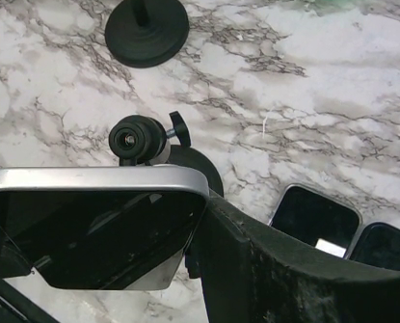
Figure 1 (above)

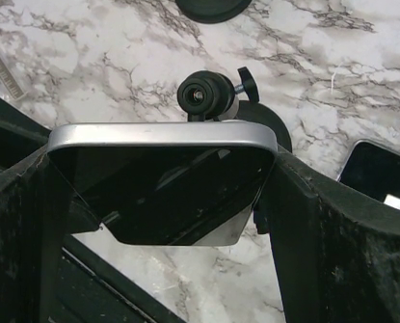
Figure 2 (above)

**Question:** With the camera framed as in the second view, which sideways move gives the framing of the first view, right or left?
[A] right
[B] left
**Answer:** [A] right

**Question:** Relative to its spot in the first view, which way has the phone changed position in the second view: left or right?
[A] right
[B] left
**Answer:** [A] right

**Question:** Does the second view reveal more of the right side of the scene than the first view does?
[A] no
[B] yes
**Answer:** [A] no

